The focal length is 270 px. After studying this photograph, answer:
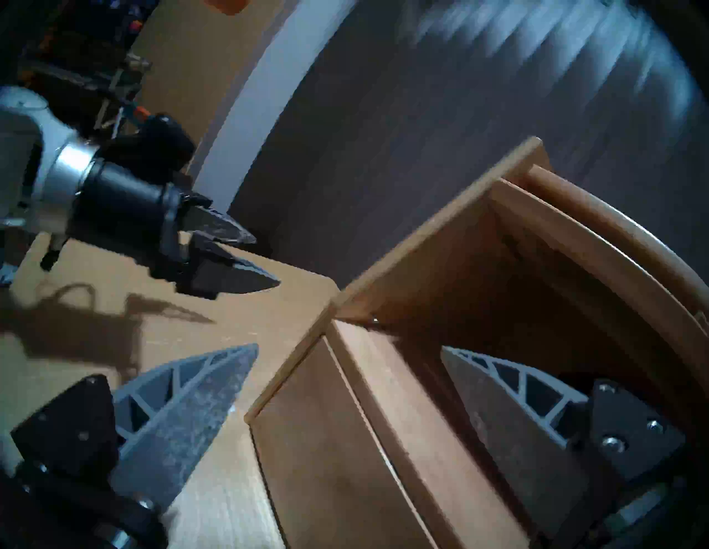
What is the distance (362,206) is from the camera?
151.6 cm

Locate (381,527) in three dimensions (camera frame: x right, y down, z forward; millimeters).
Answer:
(19, 159, 143)

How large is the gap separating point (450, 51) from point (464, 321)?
5.608 ft

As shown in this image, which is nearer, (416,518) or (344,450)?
(416,518)

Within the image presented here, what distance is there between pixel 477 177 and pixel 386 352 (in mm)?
1091

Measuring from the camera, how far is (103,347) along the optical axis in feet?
0.779

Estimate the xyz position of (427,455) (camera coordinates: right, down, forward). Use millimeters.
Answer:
(49, 116, 158)

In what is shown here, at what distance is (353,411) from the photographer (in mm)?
180

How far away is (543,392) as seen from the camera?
0.066 metres

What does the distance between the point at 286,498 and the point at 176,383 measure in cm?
21.5

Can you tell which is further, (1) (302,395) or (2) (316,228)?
(2) (316,228)

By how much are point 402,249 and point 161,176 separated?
194mm

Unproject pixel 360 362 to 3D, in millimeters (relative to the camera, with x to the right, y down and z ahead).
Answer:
(7, 66, 196)

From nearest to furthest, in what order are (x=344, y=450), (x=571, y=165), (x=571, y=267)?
(x=344, y=450) < (x=571, y=267) < (x=571, y=165)

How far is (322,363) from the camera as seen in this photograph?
0.211 metres

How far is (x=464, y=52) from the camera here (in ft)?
4.203

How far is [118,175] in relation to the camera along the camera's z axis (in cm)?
15.9

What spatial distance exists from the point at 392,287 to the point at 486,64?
5.127 feet

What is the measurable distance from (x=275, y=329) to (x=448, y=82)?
1548mm

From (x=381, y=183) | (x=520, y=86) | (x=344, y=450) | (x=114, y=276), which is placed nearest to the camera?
(x=344, y=450)

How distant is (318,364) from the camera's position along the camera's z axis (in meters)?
0.214

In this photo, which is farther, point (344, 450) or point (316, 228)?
point (316, 228)

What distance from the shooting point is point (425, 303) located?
0.274 m
